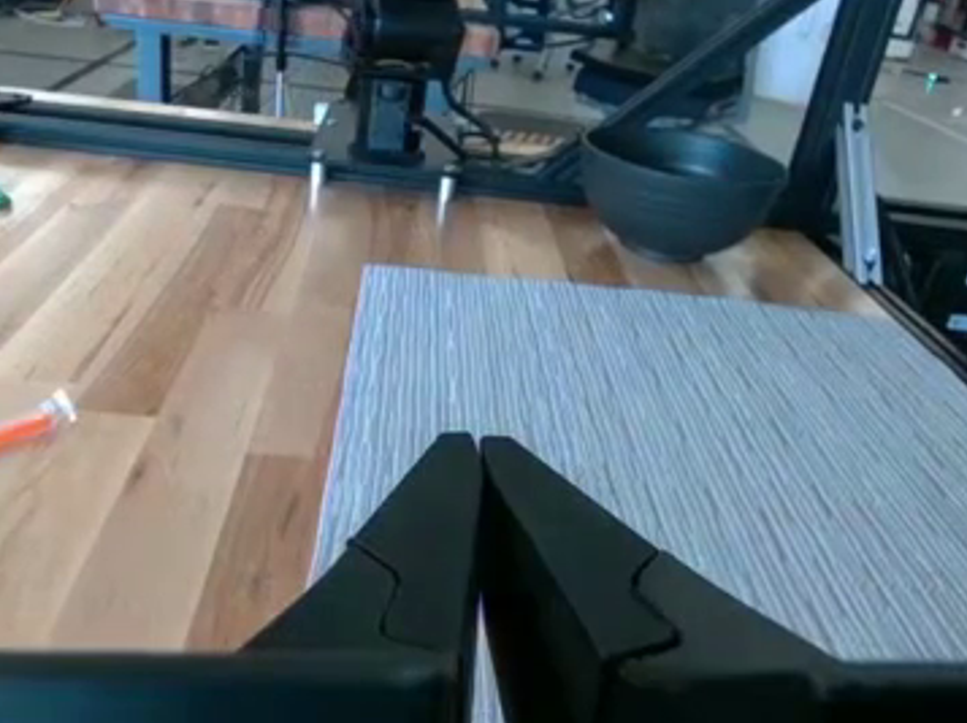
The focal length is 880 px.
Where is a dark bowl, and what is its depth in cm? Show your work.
Position in the image: (683, 188)
Edges: (585, 190), (772, 201)
Size in the image = √((772 - 585)² + (201 - 190)²) = 187 px
Actual size ≈ 13.1 cm
Distance = focal length · actual size / size in the image = 880 · 13.1 / 187 = 61.6 cm
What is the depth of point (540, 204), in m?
0.74
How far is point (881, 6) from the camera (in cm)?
67.2
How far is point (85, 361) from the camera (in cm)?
43.9
